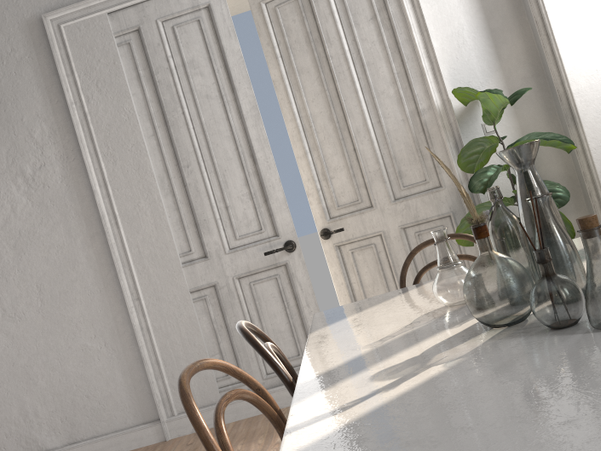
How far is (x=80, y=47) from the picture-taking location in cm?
495

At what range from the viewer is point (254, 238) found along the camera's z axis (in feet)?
16.3

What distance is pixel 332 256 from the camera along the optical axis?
530 centimetres

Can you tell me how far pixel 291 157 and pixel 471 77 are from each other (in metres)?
41.6

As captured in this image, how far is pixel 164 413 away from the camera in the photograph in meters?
4.96

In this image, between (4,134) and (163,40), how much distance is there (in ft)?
4.08

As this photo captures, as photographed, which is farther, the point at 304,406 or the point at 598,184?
the point at 598,184

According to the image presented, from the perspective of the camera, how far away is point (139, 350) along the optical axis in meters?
4.98

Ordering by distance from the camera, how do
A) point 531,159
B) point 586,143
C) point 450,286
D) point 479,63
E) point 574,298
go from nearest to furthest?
point 574,298 → point 531,159 → point 450,286 → point 586,143 → point 479,63

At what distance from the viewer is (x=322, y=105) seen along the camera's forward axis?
519 centimetres

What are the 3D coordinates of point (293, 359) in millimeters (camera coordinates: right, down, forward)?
(-46, 873, 4963)

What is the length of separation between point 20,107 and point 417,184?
2.70m

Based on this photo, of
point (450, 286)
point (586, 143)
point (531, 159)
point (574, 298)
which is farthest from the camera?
point (586, 143)

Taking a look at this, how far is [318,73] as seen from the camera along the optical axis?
5.18 metres

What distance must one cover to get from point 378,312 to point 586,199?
9.18ft

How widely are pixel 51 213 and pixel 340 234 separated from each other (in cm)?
196

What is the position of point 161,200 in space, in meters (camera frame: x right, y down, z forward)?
(-0.92, -0.16, 4.95)

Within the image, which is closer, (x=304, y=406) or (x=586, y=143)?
(x=304, y=406)

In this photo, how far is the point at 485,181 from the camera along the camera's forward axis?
4333 mm

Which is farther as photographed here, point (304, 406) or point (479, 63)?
point (479, 63)

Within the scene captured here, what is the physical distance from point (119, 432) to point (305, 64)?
278cm

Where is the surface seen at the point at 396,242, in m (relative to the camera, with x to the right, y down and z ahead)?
(0.64, 0.11, 5.08)

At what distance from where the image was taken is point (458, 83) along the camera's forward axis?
483 centimetres
